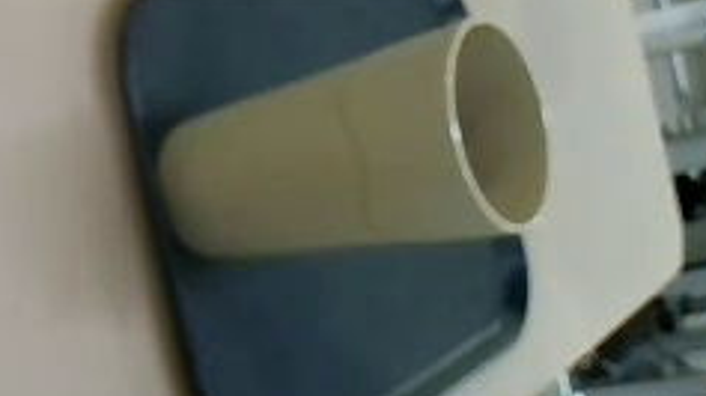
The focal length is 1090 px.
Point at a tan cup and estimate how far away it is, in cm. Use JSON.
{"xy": [412, 141], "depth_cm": 39.2}
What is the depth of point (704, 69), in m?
3.489
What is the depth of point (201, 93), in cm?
50.7
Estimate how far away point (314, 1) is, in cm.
60.6
